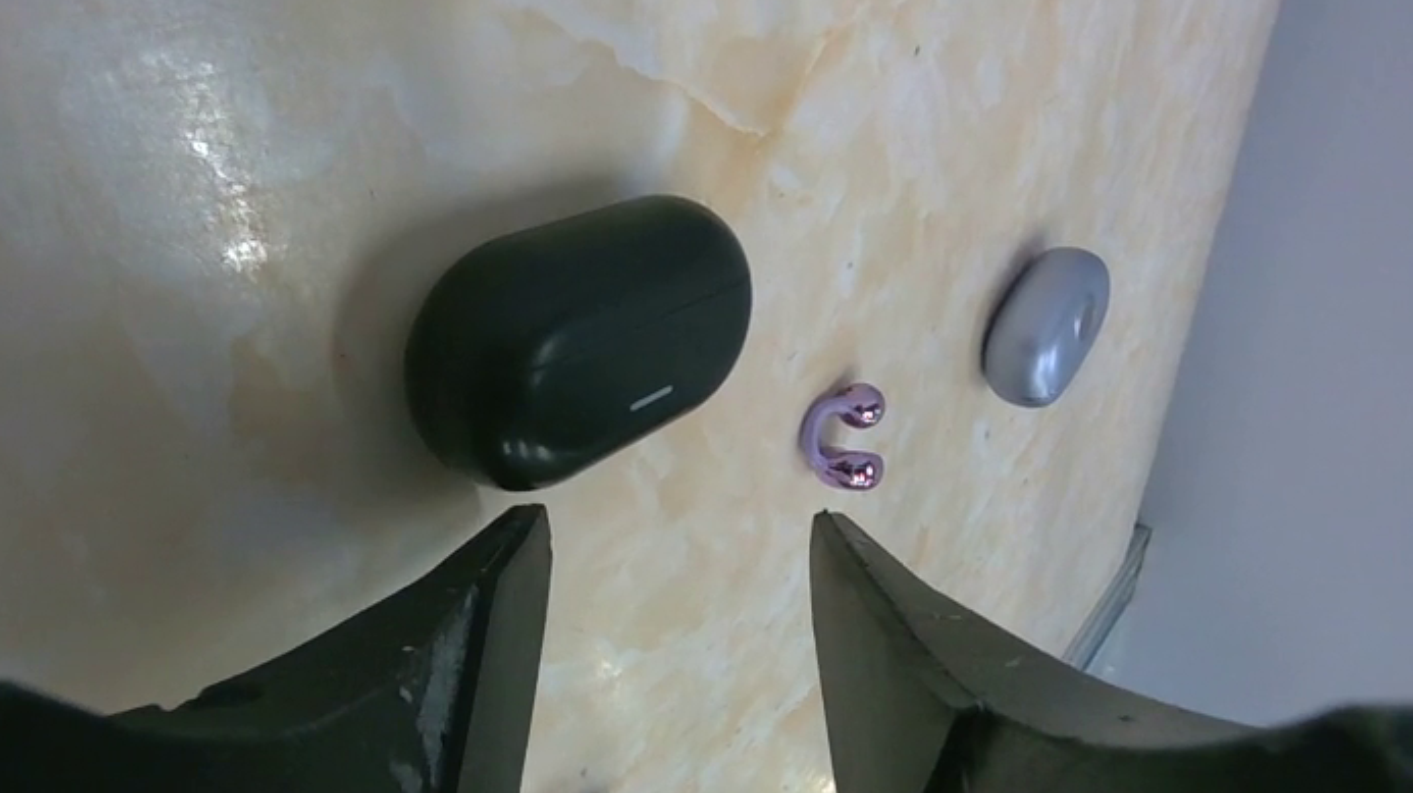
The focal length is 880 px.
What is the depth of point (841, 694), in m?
0.117
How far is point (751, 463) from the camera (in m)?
0.220
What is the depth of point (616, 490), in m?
0.183
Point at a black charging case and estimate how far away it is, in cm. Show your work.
Location: (584, 319)
Edge pixels: (525, 230), (630, 440)
Span in pixels = sqrt((630 - 525)^2 + (440 - 230)^2) = 235 px
Actual span ≈ 3.7 cm
Depth = focal length * actual span / span in pixels = 880 * 3.7 / 235 = 13.9 cm
